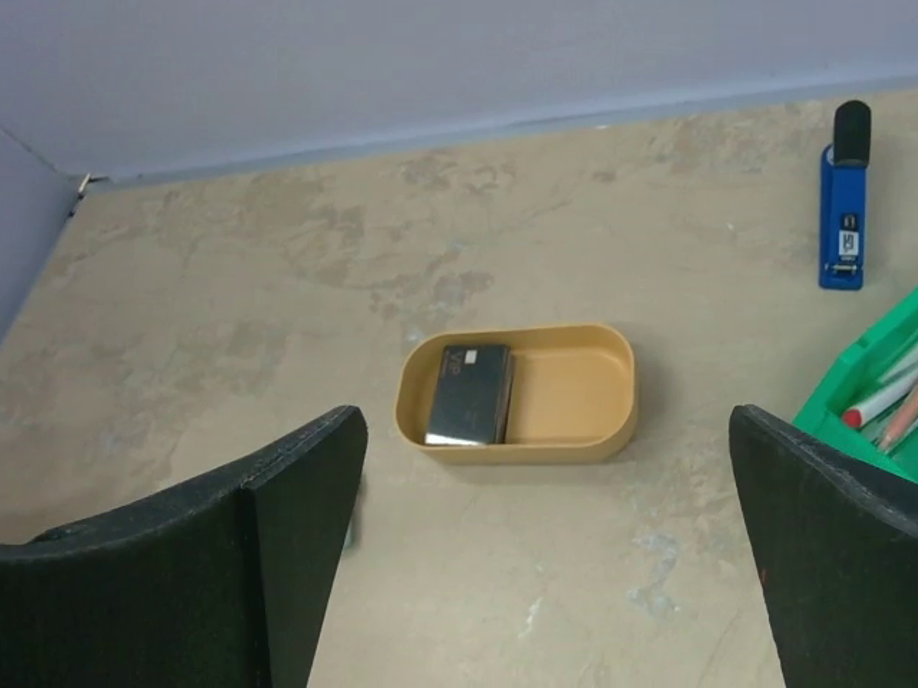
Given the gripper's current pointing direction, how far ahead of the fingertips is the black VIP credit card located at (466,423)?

Looking down the gripper's axis, the fingertips are behind the black VIP credit card located at (466,423) by 17.8 centimeters.

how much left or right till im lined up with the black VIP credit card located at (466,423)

In the left-right direction, the black VIP credit card located at (466,423) is displaced from the claw by 6.4 centimeters left.

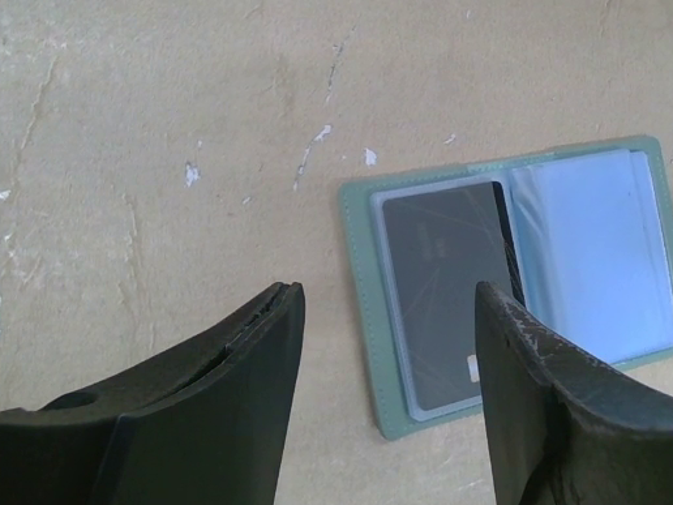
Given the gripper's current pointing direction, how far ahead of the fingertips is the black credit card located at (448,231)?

Looking down the gripper's axis, the fingertips are behind the black credit card located at (448,231) by 6.6 centimeters.

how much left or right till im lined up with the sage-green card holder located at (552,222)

In the left-right direction, the sage-green card holder located at (552,222) is displaced from the claw by 6.7 centimeters right.

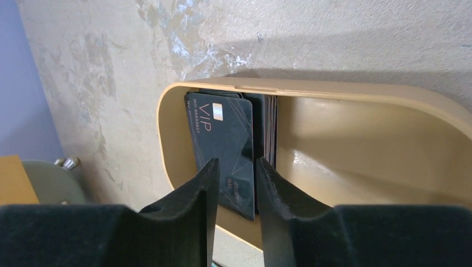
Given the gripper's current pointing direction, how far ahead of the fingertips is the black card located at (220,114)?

Looking down the gripper's axis, the fingertips are behind the black card located at (220,114) by 2.3 centimeters.

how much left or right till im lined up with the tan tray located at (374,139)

In the left-right direction, the tan tray located at (374,139) is displaced from the claw by 7.2 centimeters right.

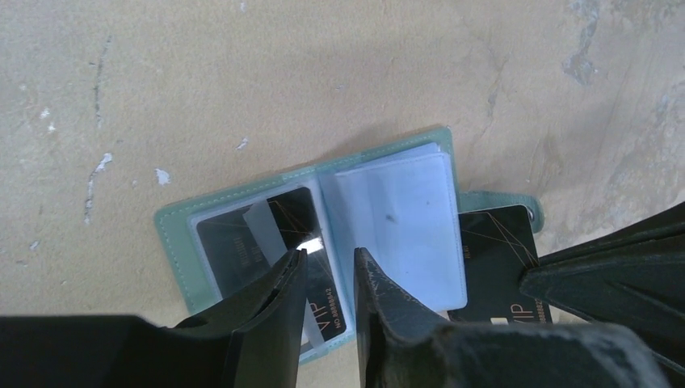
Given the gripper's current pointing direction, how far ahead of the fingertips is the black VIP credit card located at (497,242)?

Looking down the gripper's axis, the fingertips are behind the black VIP credit card located at (497,242) by 1.8 centimeters.

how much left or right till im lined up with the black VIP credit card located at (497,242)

In the left-right direction, the black VIP credit card located at (497,242) is displaced from the claw by 8.2 centimeters right.

